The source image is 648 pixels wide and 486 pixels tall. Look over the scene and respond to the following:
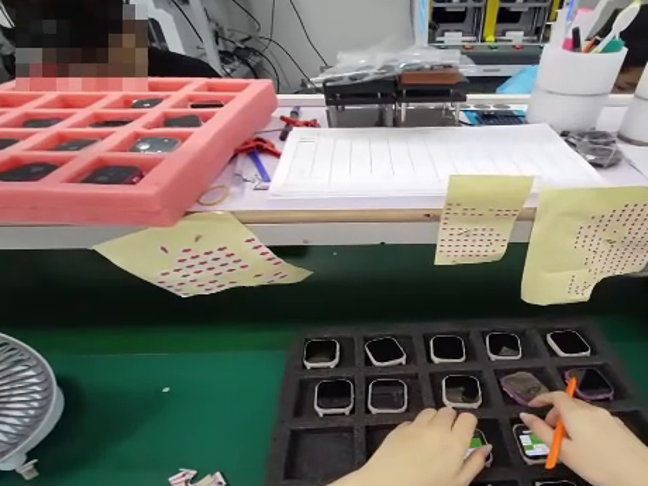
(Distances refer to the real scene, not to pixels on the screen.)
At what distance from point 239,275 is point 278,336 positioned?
12.5cm

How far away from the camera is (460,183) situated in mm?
345

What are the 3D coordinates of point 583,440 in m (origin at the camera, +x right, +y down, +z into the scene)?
(0.192, 0.194, 0.281)

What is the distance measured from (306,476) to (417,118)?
59.6cm

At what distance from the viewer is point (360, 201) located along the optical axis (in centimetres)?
39.4

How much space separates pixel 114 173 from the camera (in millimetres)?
399

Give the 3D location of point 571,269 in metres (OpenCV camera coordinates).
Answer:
(0.242, 0.031, 0.408)

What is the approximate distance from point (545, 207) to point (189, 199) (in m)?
0.294

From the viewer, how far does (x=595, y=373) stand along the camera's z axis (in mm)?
411

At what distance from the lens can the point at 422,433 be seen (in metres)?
0.320

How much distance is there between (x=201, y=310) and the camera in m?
0.698

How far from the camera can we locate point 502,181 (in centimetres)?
34.1

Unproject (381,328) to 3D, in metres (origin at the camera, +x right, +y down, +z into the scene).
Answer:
(0.068, 0.134, 0.520)

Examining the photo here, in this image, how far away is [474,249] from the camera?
0.401 meters

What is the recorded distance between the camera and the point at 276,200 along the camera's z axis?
40.0 centimetres
